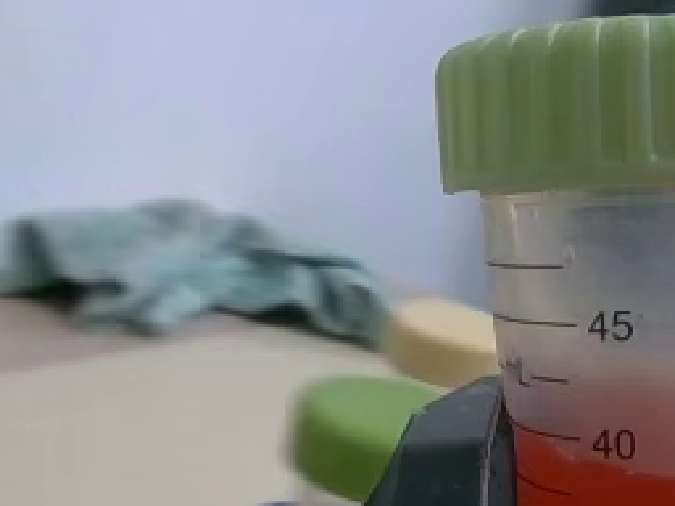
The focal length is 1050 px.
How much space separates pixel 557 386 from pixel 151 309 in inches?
20.92

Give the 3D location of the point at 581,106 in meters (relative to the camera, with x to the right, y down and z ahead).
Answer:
(0.018, -0.011, 0.076)

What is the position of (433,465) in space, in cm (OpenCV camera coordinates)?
(0.7, 1.6, 7.7)

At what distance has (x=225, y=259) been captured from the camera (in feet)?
2.187

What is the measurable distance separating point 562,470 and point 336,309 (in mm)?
569

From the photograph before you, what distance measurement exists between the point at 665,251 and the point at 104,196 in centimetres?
72.0

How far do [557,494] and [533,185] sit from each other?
0.026 meters

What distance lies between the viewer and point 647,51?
7.4 centimetres

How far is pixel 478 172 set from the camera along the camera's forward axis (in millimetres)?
83

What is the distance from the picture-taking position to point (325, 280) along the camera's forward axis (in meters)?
0.656

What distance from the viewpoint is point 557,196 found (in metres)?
0.080

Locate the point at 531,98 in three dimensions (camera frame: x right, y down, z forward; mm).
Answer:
(15, -12, 78)

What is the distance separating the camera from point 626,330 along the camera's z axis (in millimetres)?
78

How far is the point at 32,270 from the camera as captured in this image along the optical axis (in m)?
0.609

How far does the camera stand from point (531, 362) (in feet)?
0.279

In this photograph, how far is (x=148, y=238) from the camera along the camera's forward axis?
25.37 inches
